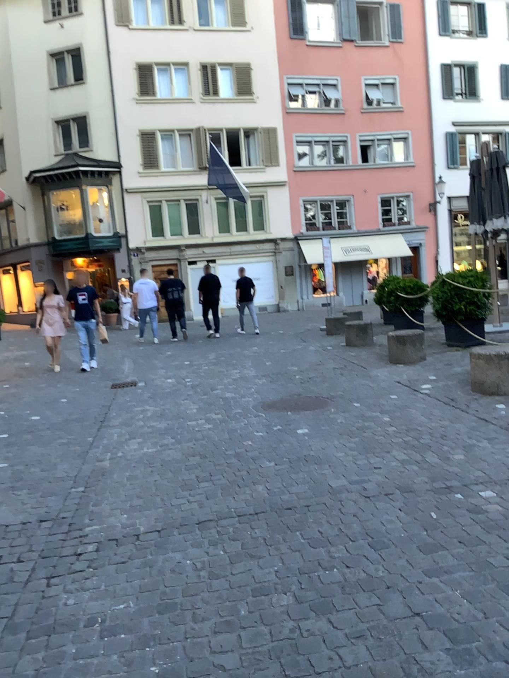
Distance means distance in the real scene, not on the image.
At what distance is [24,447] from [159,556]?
104 inches

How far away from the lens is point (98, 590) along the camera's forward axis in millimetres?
2475

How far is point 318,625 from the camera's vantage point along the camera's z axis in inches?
81.1

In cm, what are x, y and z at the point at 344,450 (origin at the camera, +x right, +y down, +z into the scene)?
(65, 85, 404)

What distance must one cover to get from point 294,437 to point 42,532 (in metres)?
2.03

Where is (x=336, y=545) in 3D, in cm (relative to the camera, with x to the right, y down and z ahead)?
(39, 100, 264)

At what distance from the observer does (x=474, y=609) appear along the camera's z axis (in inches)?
82.0

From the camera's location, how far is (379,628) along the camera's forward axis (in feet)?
6.61

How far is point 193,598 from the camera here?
233 cm

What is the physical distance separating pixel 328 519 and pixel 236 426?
6.94 ft

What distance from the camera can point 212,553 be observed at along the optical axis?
2.69m

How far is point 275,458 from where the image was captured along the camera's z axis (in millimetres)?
4016

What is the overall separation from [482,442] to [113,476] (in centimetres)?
259

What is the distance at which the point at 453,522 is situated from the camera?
9.16ft

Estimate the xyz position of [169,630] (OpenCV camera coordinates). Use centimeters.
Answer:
(-31, 112, 213)

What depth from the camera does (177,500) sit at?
3414 millimetres
